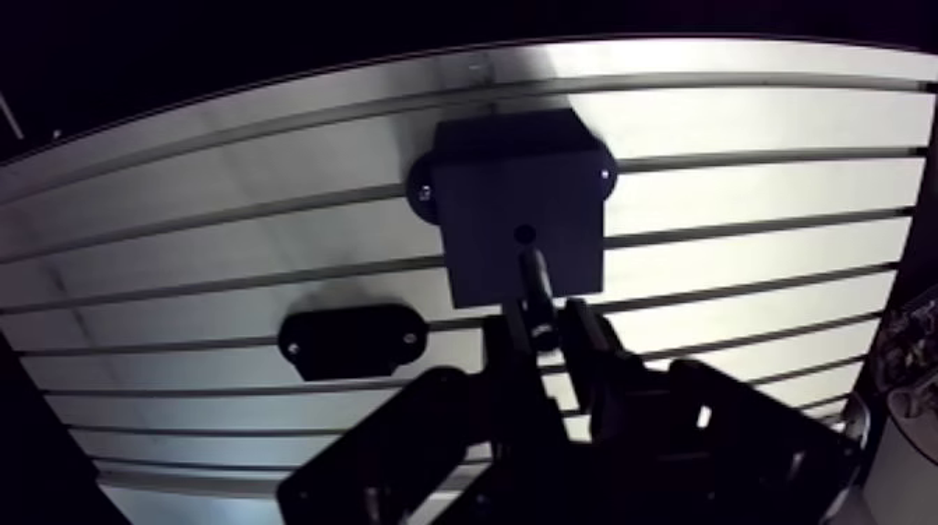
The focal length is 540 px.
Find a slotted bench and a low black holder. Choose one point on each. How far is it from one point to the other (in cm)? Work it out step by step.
Slotted bench: pixel (754, 182), depth ~ 29.4 cm
Low black holder: pixel (352, 341), depth ~ 34.6 cm
Offset across the image ~ 27.4 cm
Depth offset = 34.6 - 29.4 = 5.2 cm
Straight-line distance = sqrt(offset across the image**2 + depth offset**2) = sqrt(27.4**2 + 5.2**2) = 27.9 cm
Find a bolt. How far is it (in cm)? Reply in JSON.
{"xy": [535, 284], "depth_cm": 18.8}
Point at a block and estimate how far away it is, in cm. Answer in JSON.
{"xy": [517, 175], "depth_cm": 22.4}
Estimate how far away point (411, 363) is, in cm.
37.5
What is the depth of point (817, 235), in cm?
31.3
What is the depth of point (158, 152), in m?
0.295
